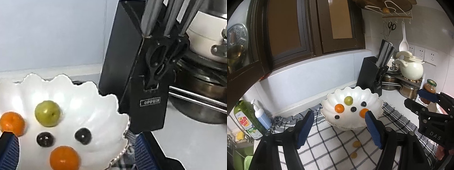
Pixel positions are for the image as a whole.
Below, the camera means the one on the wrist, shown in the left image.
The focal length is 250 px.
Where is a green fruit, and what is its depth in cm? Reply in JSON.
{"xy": [47, 113], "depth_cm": 43.9}
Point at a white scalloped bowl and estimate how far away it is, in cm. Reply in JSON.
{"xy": [102, 114], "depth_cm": 44.6}
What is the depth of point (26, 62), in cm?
54.7
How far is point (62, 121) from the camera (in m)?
0.469
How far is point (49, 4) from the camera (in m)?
0.500
